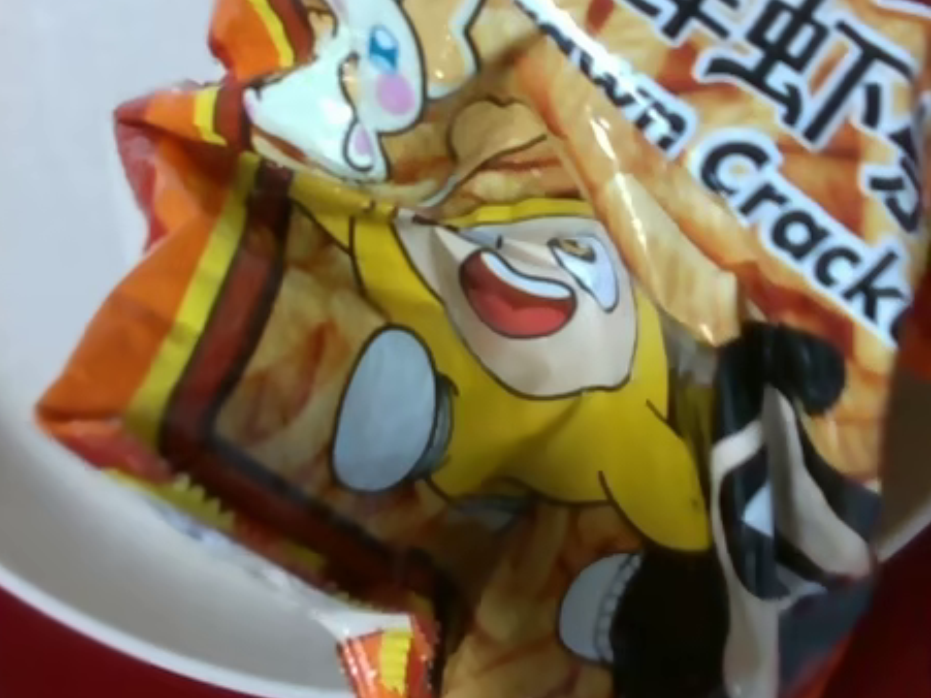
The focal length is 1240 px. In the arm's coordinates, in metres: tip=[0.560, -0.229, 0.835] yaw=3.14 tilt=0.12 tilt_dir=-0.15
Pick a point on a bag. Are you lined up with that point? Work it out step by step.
Bag: pixel (581, 312)
Where the gripper would land: (492, 369)
Error right in the image ≈ 0.012 m
Error up in the image ≈ 0.004 m
Image right, in the arm's axes = (cos(yaw), sin(yaw)) = (cos(3.14), sin(3.14)) = (-1.000, 0.002)
Image up, in the arm's axes = (-sin(yaw), cos(yaw)) = (-0.002, -1.000)
Move = error right × image right + error up × image up = 0.012 × (-1.000, 0.002) + 0.004 × (-0.002, -1.000) = (-0.012, -0.004) m
Target = tip + move = (0.560, -0.229) + (-0.012, -0.004) = (0.548, -0.233) m
Length of the move = √((-0.012)² + (-0.004)²) = 0.013 m
Lined up (within 0.02 m)? 0.013 < 0.02, so yes
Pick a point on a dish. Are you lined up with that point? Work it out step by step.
Dish: pixel (5, 104)
Where the gripper would land: (492, 369)
Error right in the image ≈ -0.086 m
Error up in the image ≈ 0.026 m
Image right, in the arm's axes = (cos(yaw), sin(yaw)) = (cos(3.14), sin(3.14)) = (-1.000, 0.002)
Image up, in the arm's axes = (-sin(yaw), cos(yaw)) = (-0.002, -1.000)
Move = error right × image right + error up × image up = -0.086 × (-1.000, 0.002) + 0.026 × (-0.002, -1.000) = (0.086, -0.026) m
Target = tip + move = (0.560, -0.229) + (0.086, -0.026) = (0.646, -0.255) m
Length of the move = √(0.086² + (-0.026)²) = 0.090 m
Lined up (within 0.02 m)? 0.090 ≥ 0.02, so no
